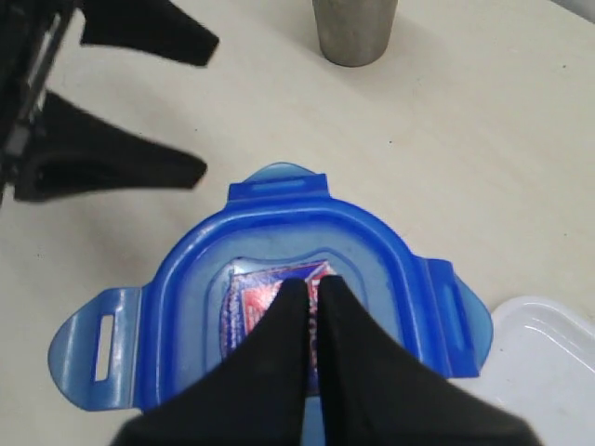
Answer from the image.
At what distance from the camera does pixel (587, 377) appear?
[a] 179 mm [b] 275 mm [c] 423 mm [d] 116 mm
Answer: [b] 275 mm
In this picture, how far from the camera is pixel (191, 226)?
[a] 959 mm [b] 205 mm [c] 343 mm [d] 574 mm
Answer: [c] 343 mm
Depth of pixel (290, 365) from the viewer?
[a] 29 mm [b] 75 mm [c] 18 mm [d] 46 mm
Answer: [b] 75 mm
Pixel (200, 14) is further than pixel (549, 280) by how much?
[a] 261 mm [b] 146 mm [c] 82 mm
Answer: [b] 146 mm
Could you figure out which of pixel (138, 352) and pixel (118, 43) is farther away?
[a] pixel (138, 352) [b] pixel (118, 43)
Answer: [b] pixel (118, 43)
